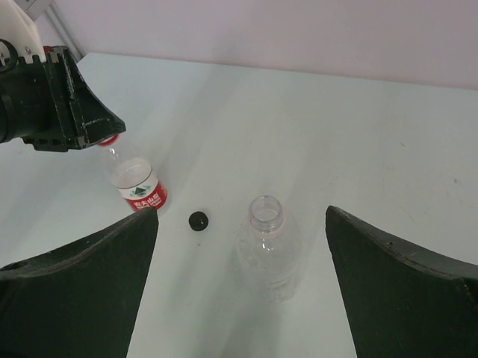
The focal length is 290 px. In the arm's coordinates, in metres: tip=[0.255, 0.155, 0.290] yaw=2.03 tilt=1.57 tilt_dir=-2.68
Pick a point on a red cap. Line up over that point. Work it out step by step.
Red cap: at (110, 141)
Going straight down, the gripper lands at: (276, 333)
Offset right in the image ≈ -0.179 m
Offset up in the image ≈ 0.183 m
Image right, in the arm's axes = (cos(yaw), sin(yaw)) = (cos(2.03), sin(2.03)) = (-0.443, 0.896)
Image up, in the arm's axes = (-sin(yaw), cos(yaw)) = (-0.896, -0.443)
Move = offset right × image right + offset up × image up = -0.179 × (-0.443, 0.896) + 0.183 × (-0.896, -0.443) = (-0.085, -0.241) m
Goal = tip + move = (0.255, 0.155) + (-0.085, -0.241) = (0.170, -0.086) m
Distance to move = √((-0.085)² + (-0.241)²) = 0.256 m
Lined up to begin with (within 0.02 m)? 0.256 ≥ 0.02, so no
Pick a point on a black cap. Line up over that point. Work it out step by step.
Black cap: at (198, 219)
Going straight down, the gripper lands at: (276, 333)
Offset right in the image ≈ -0.109 m
Offset up in the image ≈ 0.161 m
Image right, in the arm's axes = (cos(yaw), sin(yaw)) = (cos(2.03), sin(2.03)) = (-0.443, 0.896)
Image up, in the arm's axes = (-sin(yaw), cos(yaw)) = (-0.896, -0.443)
Move = offset right × image right + offset up × image up = -0.109 × (-0.443, 0.896) + 0.161 × (-0.896, -0.443) = (-0.096, -0.169) m
Goal = tip + move = (0.255, 0.155) + (-0.096, -0.169) = (0.159, -0.014) m
Distance to move = √((-0.096)² + (-0.169)²) = 0.194 m
Lined up to begin with (within 0.02 m)? 0.194 ≥ 0.02, so no
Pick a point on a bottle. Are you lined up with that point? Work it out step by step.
Bottle: at (130, 171)
Going straight down, the gripper lands at: (276, 333)
Offset right in the image ≈ -0.177 m
Offset up in the image ≈ 0.179 m
Image right, in the arm's axes = (cos(yaw), sin(yaw)) = (cos(2.03), sin(2.03)) = (-0.443, 0.896)
Image up, in the arm's axes = (-sin(yaw), cos(yaw)) = (-0.896, -0.443)
Move = offset right × image right + offset up × image up = -0.177 × (-0.443, 0.896) + 0.179 × (-0.896, -0.443) = (-0.082, -0.238) m
Goal = tip + move = (0.255, 0.155) + (-0.082, -0.238) = (0.173, -0.083) m
Distance to move = √((-0.082)² + (-0.238)²) = 0.252 m
Lined up (within 0.02 m)? 0.252 ≥ 0.02, so no
